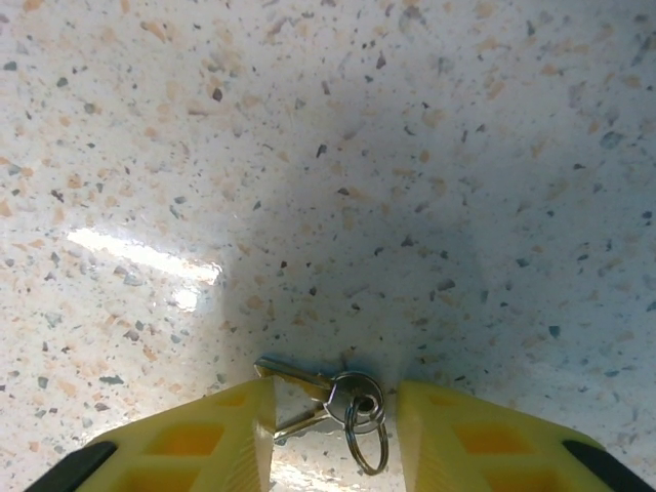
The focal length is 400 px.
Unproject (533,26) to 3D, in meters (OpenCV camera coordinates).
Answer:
(0.035, -0.039, 0.069)

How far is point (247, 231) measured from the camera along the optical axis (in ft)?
0.27

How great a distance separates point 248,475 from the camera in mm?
69

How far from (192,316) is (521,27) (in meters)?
0.09

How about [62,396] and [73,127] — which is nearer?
[73,127]

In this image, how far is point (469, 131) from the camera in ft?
0.24

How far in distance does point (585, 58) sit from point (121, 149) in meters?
0.09

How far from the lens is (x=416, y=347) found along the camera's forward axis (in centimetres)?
8.9

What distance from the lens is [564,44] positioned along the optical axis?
6.9cm

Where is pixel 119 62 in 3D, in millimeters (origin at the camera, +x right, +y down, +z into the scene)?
(-39, -35, 74)

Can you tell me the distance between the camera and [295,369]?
3.65 inches

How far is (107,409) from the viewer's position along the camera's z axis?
0.328 feet

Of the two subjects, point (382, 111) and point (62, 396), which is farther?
point (62, 396)

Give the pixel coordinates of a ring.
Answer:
[368, 442]

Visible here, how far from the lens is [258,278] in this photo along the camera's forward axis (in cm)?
8.6

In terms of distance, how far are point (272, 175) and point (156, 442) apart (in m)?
0.05

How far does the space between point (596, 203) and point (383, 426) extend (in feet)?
0.22
